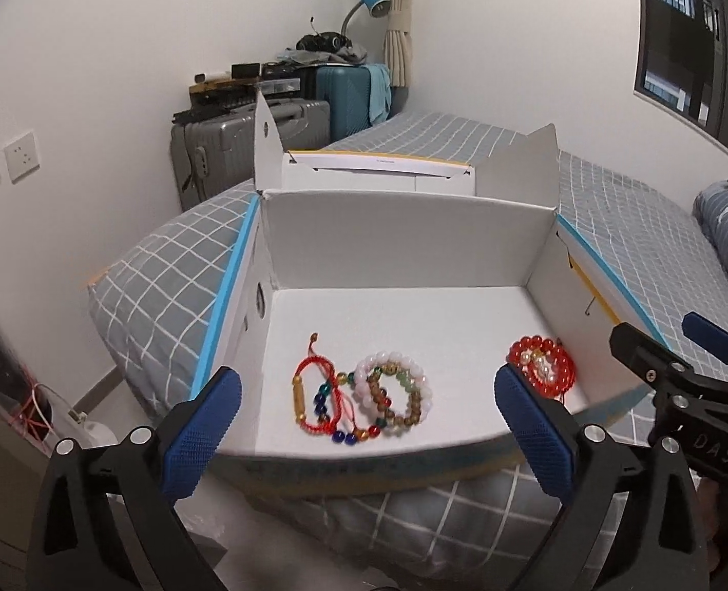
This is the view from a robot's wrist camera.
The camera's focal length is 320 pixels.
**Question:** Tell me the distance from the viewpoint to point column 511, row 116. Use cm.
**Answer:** 104.5

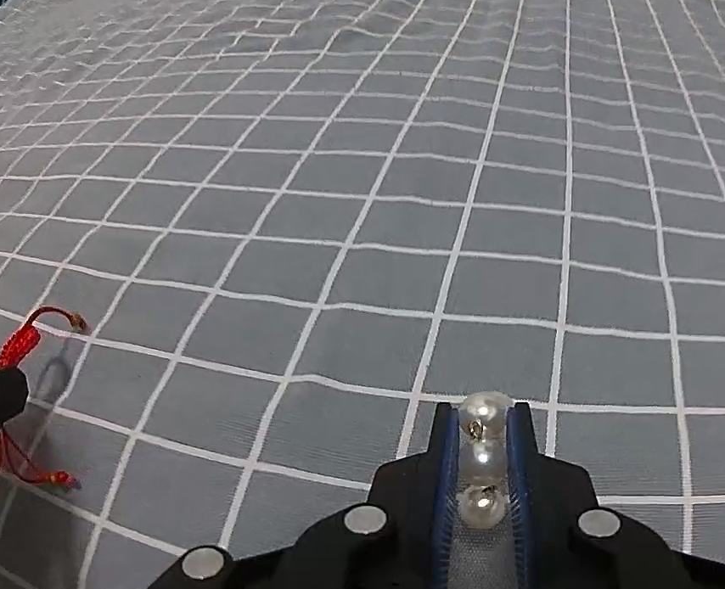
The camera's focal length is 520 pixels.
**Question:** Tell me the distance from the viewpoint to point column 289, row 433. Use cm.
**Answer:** 18.1

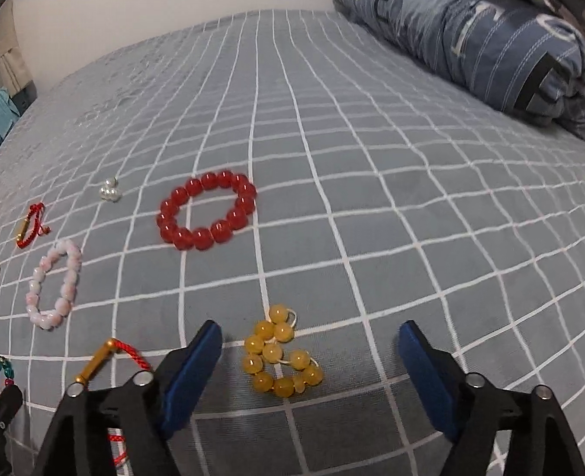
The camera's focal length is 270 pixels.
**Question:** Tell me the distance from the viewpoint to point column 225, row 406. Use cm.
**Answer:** 10.8

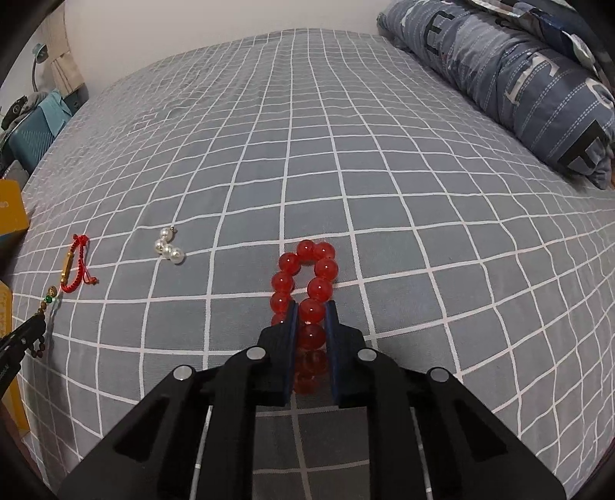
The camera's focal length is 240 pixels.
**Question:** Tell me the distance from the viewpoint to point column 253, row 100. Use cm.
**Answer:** 35.2

